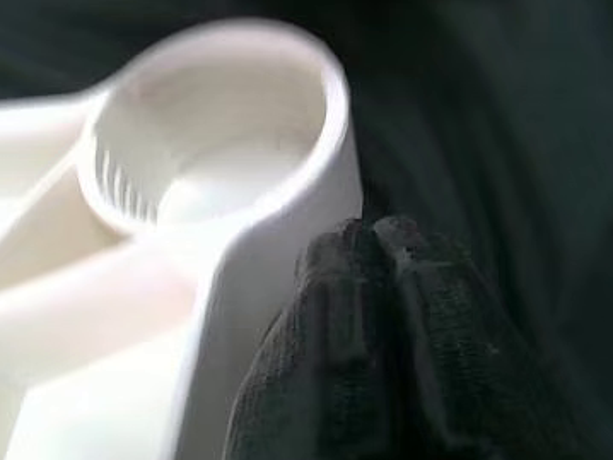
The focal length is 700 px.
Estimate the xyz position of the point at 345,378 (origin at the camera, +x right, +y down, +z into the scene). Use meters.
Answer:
(0.004, 0.013, 0.061)

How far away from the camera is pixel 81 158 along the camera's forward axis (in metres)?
0.127

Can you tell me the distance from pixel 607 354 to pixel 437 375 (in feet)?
0.216

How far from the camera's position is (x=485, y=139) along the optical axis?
0.143 m

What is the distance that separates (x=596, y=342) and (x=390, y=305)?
0.202 ft

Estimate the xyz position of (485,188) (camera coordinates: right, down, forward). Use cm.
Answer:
(3.6, -0.8, 13.7)

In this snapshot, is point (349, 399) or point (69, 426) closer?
point (349, 399)

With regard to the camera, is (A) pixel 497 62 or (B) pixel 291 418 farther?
(A) pixel 497 62

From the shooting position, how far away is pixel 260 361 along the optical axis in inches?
2.74

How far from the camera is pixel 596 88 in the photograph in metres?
0.145

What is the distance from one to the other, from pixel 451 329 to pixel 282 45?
79 mm

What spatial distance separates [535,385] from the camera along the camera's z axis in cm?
6.1

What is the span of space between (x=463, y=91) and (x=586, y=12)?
3.6cm

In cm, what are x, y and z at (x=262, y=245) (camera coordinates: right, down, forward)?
(-0.6, 0.2, 10.0)

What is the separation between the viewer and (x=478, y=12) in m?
0.163

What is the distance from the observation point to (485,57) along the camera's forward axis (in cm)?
15.6

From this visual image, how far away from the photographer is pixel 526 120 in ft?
0.472

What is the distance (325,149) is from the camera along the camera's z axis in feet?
0.389

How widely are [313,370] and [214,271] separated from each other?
35mm

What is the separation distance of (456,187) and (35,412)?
0.090 m
